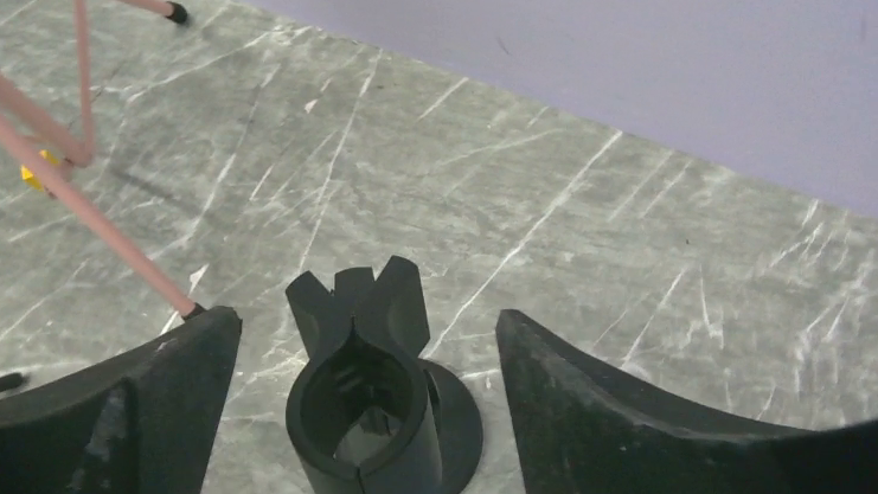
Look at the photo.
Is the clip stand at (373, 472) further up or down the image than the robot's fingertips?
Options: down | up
down
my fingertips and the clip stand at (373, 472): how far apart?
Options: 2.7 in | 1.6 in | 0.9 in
1.6 in
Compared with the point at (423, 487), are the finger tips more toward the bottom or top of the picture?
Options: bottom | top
top
